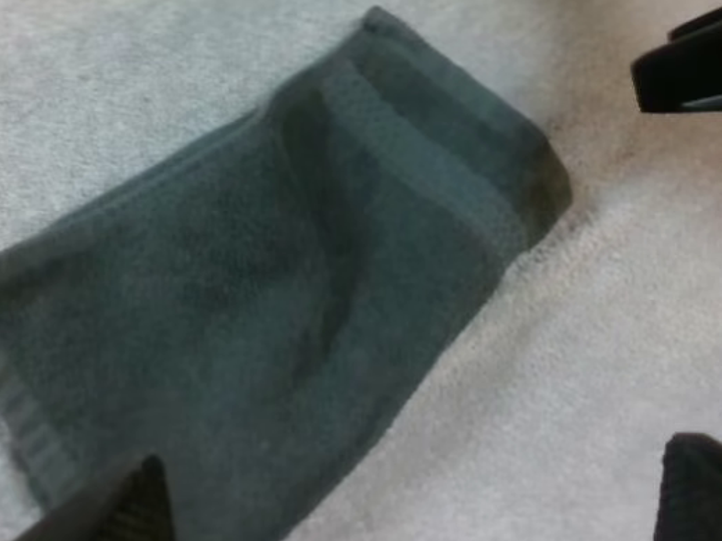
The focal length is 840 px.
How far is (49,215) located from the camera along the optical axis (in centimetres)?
33.2

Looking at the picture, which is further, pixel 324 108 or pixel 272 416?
pixel 324 108

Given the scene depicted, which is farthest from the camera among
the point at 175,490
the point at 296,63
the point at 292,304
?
the point at 296,63

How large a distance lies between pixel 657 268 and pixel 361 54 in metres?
0.188

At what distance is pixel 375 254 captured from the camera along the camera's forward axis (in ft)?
1.235

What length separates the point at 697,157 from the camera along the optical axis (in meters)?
0.478

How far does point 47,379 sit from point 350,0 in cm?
23.0

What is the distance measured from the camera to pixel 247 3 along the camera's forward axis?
39.8 centimetres

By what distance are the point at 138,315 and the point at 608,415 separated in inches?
8.76

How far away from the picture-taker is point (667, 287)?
0.439 metres

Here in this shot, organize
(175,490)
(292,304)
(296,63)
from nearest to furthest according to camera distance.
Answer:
(175,490) → (292,304) → (296,63)

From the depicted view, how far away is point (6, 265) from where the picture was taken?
31.9 cm

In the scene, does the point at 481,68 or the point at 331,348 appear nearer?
the point at 331,348

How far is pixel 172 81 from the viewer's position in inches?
14.61

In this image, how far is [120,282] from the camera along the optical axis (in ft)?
1.081

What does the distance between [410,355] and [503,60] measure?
0.173 meters

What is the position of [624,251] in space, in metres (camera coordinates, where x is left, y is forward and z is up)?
(-0.136, 0.436, 0.010)

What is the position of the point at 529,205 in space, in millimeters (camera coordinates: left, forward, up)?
(-84, 420, 32)

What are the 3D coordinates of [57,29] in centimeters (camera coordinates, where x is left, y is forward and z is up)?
(12.6, 35.9, 10.0)

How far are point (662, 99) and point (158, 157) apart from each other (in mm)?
203

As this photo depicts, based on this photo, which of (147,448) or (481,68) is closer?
(147,448)

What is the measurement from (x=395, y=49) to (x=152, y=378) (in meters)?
0.201

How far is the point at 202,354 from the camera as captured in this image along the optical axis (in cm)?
33.3
